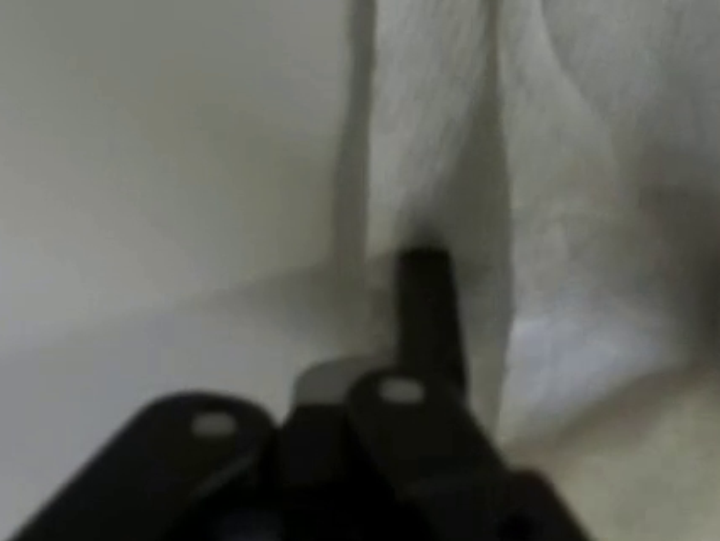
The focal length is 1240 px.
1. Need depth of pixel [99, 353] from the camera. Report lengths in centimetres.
17.1 centimeters.
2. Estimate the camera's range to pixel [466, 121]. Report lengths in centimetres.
15.9 centimeters.
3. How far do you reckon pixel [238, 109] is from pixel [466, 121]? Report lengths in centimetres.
2.9 centimeters.
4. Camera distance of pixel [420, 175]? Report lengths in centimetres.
16.2 centimeters.
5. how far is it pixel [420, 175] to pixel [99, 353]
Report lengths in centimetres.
5.0 centimeters.
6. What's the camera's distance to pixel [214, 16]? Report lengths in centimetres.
15.3 centimeters.
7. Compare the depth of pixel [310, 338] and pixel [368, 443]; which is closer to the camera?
Pixel [368, 443].
